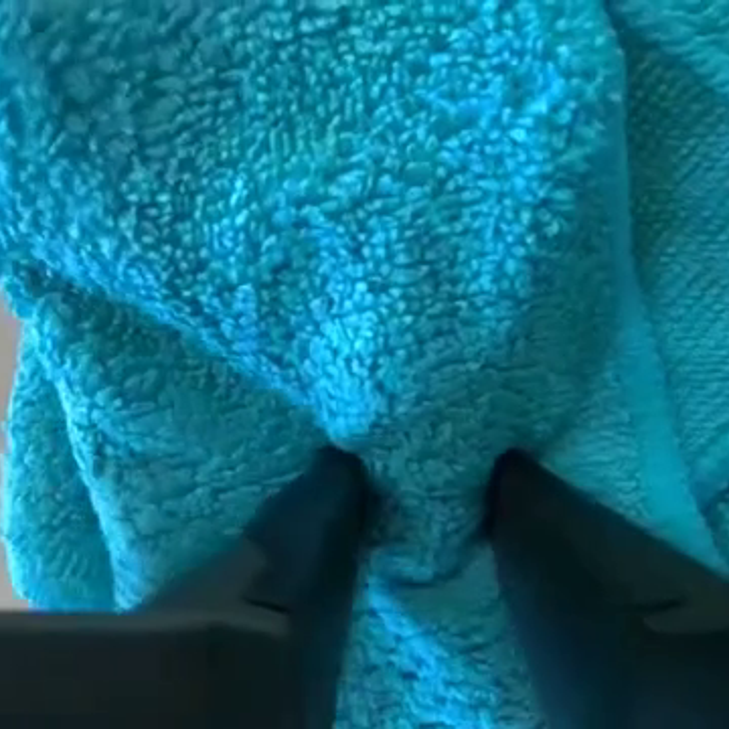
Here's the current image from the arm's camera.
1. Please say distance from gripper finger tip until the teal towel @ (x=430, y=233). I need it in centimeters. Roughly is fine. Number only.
4
